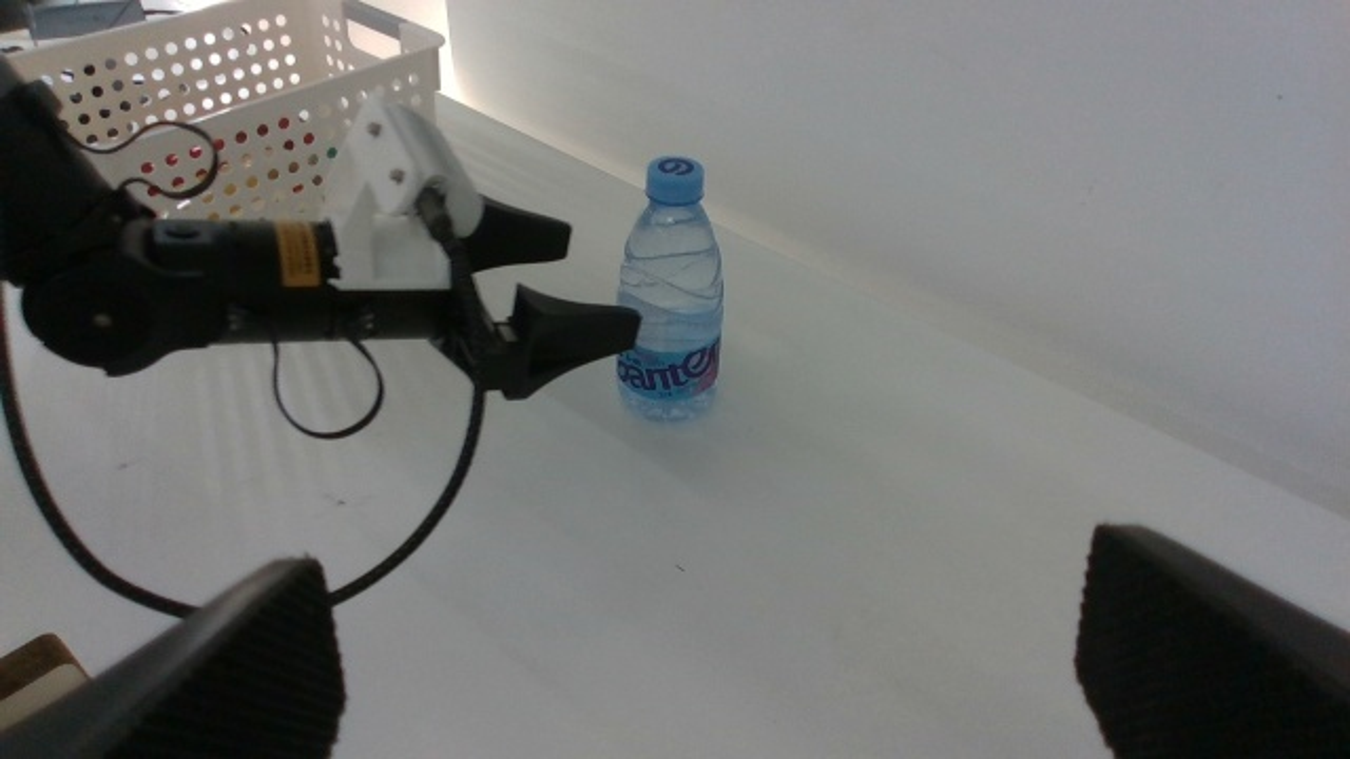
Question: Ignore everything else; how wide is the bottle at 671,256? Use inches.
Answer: In reality, the bottle at 671,256 is 2.4 in wide.

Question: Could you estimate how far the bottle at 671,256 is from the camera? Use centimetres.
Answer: The camera sees the bottle at 671,256 at a depth of 54.1 cm.

